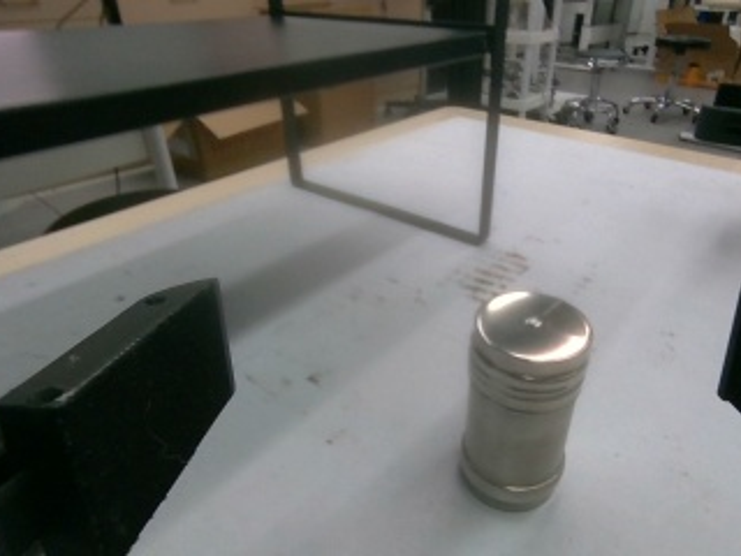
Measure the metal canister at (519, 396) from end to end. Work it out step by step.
True span ≈ 8.4 cm
Endpoints: (498, 505), (540, 294)
Span in pixels = √((540 − 498)² + (505 − 294)²) = 215 px
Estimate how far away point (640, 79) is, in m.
4.13
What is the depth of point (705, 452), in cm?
22.3
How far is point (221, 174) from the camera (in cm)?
225.6
